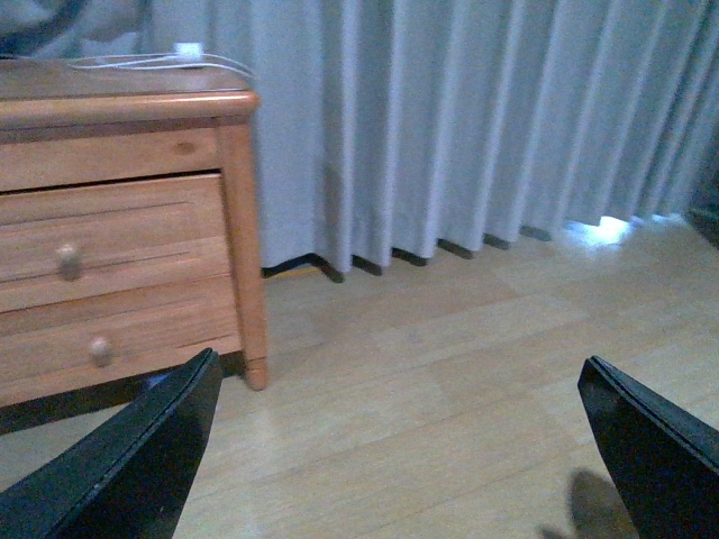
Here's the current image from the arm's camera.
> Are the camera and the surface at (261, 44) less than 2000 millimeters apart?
yes
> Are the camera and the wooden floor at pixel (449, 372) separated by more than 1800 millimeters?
no
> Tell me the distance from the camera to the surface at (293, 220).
988 millimeters or so.
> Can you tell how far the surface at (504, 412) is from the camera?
Approximately 739 millimeters.
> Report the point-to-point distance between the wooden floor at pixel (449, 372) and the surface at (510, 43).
Somewhere around 672 millimeters.
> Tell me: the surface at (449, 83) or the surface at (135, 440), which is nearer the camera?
It looks like the surface at (135, 440) is nearer.
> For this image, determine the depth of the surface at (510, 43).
I'd say 907 millimeters.
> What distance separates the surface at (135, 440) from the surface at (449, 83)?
About 941 millimeters.
